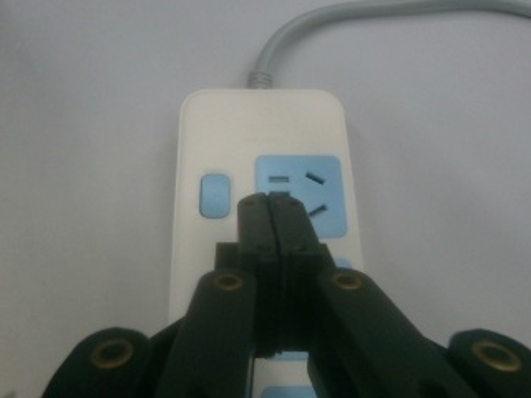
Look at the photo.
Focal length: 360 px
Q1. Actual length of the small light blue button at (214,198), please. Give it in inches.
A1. 0.7in

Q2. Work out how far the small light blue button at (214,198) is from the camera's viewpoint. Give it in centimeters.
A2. 14.2cm

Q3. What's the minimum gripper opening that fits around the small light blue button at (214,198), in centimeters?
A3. 1.1cm

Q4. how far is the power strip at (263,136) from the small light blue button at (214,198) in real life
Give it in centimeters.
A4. 3.4cm

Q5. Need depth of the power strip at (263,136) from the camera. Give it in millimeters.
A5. 151mm

